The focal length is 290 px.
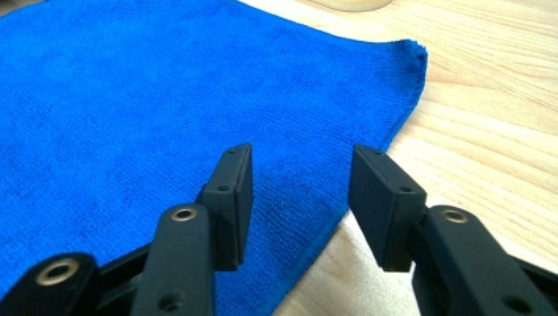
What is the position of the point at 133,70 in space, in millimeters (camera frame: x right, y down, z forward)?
(-94, -57, 184)

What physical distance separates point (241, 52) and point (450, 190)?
0.144 meters

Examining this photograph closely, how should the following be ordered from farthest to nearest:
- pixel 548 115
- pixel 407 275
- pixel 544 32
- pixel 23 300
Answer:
pixel 544 32
pixel 548 115
pixel 407 275
pixel 23 300

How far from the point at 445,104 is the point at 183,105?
0.475 feet

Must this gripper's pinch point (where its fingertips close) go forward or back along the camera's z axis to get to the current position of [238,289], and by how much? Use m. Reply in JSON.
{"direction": "back", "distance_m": 0.018}

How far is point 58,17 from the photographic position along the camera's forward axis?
0.744 feet

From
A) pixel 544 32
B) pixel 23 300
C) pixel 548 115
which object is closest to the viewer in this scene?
pixel 23 300

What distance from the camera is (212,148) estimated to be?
14.5cm

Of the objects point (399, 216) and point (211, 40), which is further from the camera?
point (211, 40)

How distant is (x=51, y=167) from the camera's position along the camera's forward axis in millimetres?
148

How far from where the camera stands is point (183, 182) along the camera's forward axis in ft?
0.426

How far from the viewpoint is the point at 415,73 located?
0.159 metres

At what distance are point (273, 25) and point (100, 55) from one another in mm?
121

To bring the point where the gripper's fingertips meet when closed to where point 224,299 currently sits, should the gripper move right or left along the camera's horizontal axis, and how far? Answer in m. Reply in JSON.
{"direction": "left", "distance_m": 0.026}

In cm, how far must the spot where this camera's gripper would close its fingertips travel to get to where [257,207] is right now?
2.2

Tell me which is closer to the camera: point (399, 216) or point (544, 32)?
point (399, 216)

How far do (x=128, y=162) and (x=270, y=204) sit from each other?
0.267 ft

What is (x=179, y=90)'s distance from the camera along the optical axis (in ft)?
0.562

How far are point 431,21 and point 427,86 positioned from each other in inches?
2.62

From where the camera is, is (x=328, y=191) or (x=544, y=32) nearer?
(x=328, y=191)

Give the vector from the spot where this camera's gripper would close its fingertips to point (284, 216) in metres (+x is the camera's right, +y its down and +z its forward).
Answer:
(-0.006, 0.018, 0.006)

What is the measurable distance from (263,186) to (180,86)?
0.092m

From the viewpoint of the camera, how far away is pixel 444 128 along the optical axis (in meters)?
0.144

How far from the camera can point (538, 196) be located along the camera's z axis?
0.398 feet

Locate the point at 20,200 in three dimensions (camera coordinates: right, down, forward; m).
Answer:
(-0.126, 0.021, 0.139)

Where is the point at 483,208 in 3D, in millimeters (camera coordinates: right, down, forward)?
(86, 21, 120)

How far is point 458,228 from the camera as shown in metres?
0.061
